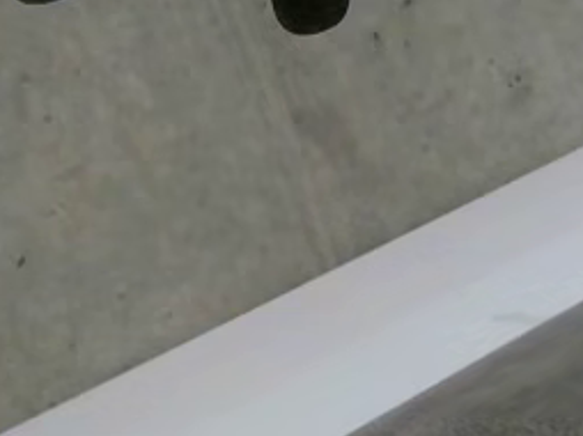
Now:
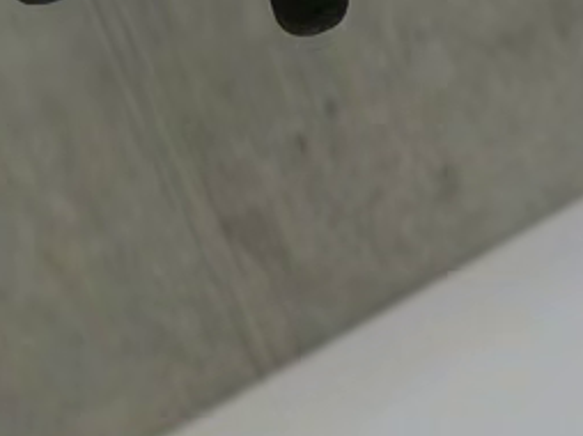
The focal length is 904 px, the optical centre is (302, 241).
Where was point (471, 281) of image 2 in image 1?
[538, 186]
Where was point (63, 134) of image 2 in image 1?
[140, 13]
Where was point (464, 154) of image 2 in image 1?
[538, 60]
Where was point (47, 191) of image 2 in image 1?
[123, 71]
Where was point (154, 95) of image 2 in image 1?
out of view
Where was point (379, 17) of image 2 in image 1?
out of view
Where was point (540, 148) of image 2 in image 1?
out of view
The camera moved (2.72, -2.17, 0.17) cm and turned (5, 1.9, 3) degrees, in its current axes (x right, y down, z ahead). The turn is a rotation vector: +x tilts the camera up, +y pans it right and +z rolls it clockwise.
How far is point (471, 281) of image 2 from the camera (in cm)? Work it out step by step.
Same point in image 1: (538, 186)
Lens distortion: small
Corrected for the turn = (538, 186) rotated by (-5, -1.9, -3) degrees = (505, 254)
Shift in x = 505 - 471 = 34 px
Pixels from centre = 505 - 302 = 203 px
Depth = (focal length × move right - pixels from centre × move ahead) / shift = (904 × 2.72 - 203 × 0.17) / 34 = (2458.88 - 34.51) / 34 = 2424.37 / 34 = 71.3 cm
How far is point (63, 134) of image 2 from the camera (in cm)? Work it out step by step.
Same point in image 1: (140, 13)
Lens distortion: small
Corrected for the turn = (140, 13) rotated by (-5, -1.9, -3) degrees = (102, 103)
Shift in x = 102 - 63 = 39 px
Pixels from centre = 102 - 302 = -200 px
Depth = (focal length × move right - pixels from centre × move ahead) / shift = (904 × 2.72 - (-200) × 0.17) / 39 = (2458.88 - (-34)) / 39 = 2492.88 / 39 = 63.9 cm
